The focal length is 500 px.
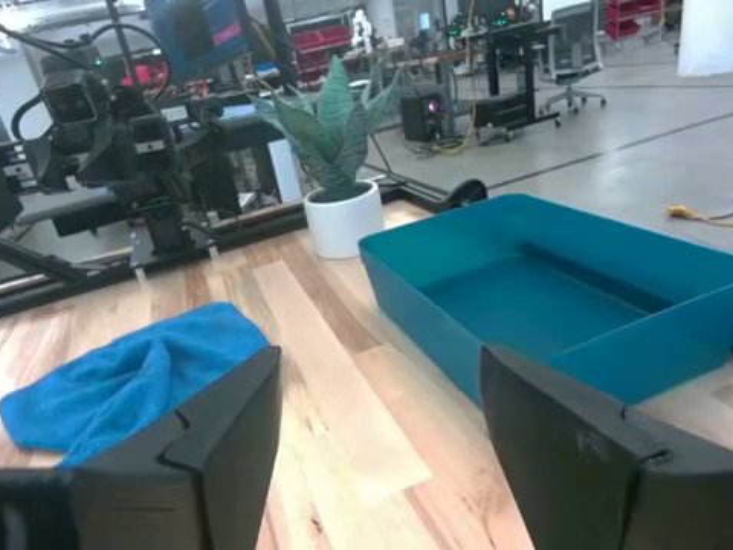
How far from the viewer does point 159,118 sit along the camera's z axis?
51.8 centimetres

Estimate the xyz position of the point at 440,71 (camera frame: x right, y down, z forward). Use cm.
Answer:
(58.4, -163.7, 403.8)

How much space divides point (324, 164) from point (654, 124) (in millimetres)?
4109

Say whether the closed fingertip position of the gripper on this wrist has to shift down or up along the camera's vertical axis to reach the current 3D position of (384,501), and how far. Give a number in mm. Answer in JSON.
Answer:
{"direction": "down", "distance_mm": 109}

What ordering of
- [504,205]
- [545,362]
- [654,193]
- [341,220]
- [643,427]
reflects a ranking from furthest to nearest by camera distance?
[654,193] > [341,220] > [504,205] > [545,362] > [643,427]

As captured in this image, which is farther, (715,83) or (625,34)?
(625,34)

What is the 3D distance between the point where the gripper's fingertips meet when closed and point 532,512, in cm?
4.1

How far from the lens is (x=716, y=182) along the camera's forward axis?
278.7 cm

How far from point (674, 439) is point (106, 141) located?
1.813 ft

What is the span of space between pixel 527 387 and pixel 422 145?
4.508m

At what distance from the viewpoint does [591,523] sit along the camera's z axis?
7.1 cm

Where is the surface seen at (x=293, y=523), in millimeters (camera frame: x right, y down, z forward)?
(-41, 139, 274)

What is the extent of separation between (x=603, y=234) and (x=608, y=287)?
0.155 ft

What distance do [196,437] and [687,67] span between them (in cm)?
581.0

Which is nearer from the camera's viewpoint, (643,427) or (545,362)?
(643,427)

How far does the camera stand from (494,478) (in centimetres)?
28.5

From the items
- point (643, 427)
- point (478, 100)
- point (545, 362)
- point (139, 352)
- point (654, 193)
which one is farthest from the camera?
point (478, 100)

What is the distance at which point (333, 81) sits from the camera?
608 mm

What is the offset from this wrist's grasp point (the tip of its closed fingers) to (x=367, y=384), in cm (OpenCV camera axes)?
(-0.2, 6.5, 27.2)

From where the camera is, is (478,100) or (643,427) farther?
(478,100)

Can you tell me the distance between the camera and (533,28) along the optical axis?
3.991 m

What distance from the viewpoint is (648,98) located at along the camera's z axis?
4.684m

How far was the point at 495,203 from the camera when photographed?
0.527 m

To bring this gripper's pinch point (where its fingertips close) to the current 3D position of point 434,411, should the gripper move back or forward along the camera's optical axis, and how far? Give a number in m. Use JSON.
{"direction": "forward", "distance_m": 0.233}

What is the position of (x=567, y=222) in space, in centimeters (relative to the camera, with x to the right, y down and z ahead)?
(18.6, -4.9, 47.8)

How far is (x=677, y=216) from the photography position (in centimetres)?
249.8

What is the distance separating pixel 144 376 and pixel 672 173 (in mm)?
3347
